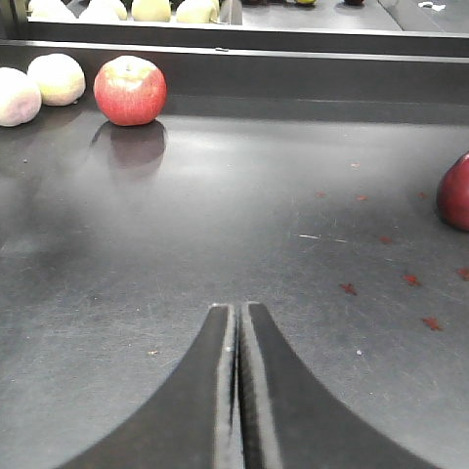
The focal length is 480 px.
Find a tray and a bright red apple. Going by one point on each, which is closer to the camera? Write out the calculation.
Tray: at (77, 263), depth ≈ 46.7 cm
Bright red apple: at (130, 85), depth ≈ 65.5 cm
Compare the depths: 46.7 < 65.5
Answer: tray
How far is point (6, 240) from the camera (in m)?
0.489
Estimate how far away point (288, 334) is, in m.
0.405
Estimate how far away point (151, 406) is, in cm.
7.3
